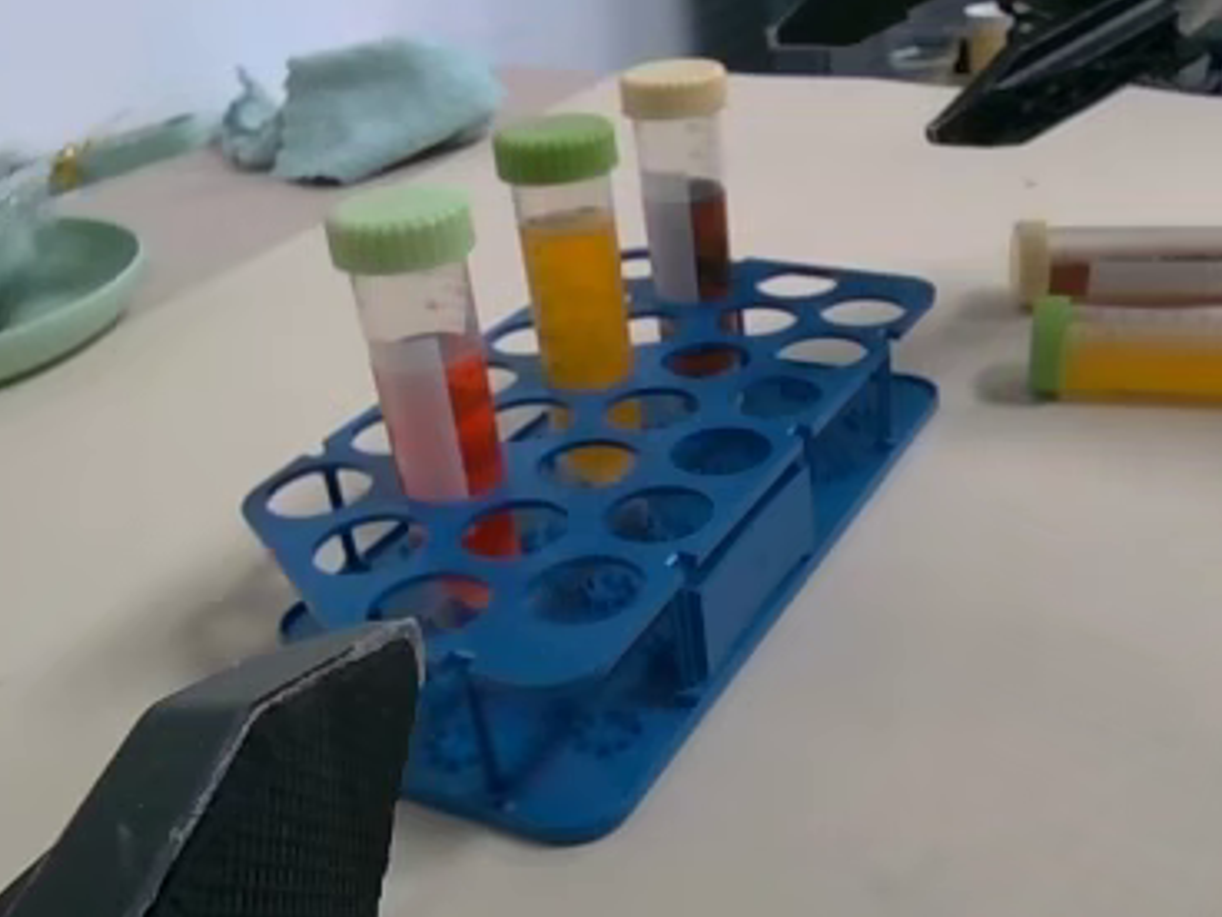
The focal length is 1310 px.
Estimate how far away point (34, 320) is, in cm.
58.6
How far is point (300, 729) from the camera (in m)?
0.08
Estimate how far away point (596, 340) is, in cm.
39.0
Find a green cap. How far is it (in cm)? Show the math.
Location: (542, 151)
Opposite edges: (496, 149), (615, 149)
Span in pixels = 615 − 496 = 119 px
True span ≈ 3.3 cm
Depth = focal length × true span / span in pixels = 1310 × 3.3 / 119 = 36.3 cm
